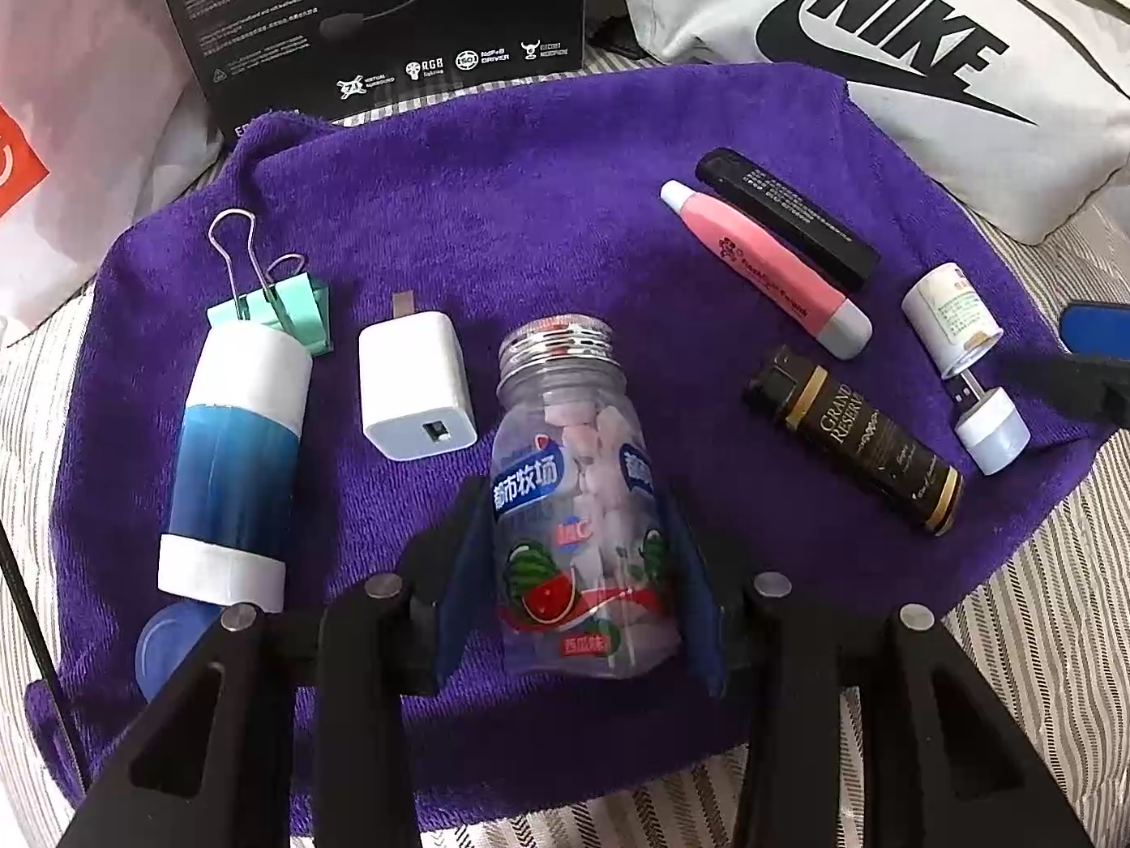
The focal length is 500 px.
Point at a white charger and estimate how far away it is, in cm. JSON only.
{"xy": [414, 389], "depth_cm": 11.3}
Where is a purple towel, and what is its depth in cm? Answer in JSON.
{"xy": [544, 191], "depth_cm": 18.3}
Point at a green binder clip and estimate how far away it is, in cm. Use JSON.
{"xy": [293, 309], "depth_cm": 13.9}
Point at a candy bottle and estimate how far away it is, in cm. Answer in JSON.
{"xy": [579, 500], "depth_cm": 9.1}
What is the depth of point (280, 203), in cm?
16.1
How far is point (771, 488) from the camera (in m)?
0.128
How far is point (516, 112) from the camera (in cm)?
17.2
